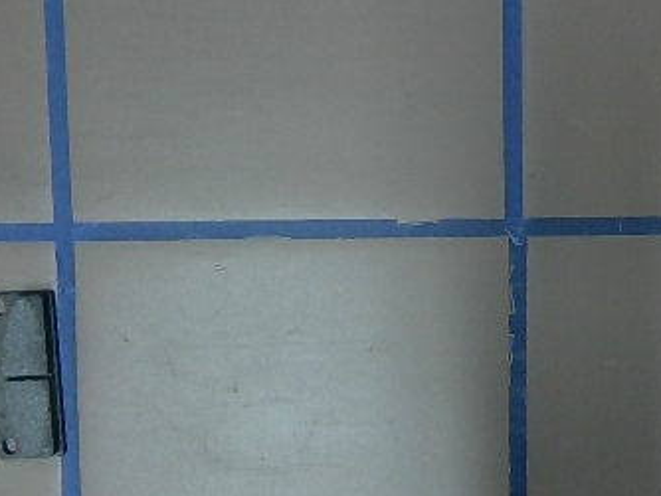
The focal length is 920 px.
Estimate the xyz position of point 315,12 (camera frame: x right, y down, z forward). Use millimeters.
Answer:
(-8, -124, 485)

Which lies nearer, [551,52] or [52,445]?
[551,52]

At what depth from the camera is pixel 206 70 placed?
49.3 centimetres

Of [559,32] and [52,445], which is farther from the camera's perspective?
[52,445]

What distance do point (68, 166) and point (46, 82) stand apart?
4.6cm

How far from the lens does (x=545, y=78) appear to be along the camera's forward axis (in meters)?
0.475

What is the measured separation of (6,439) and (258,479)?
13.3 centimetres

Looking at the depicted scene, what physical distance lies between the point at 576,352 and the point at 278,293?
163 millimetres

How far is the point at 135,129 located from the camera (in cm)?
49.9

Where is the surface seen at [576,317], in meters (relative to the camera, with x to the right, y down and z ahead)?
(0.132, 0.037, 0.482)

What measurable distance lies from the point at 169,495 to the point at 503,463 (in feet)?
0.595

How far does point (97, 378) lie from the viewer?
1.675ft

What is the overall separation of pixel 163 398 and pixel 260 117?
0.159 metres

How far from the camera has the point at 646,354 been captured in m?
0.479

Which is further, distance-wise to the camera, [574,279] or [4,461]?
[4,461]

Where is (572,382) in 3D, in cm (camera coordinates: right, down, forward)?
(13.0, 7.3, 48.4)

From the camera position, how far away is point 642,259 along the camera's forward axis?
47.6 cm

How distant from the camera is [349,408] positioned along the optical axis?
49.8 cm

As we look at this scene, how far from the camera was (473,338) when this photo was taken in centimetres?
48.8

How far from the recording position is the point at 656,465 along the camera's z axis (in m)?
0.483

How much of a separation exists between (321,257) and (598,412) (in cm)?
17.1
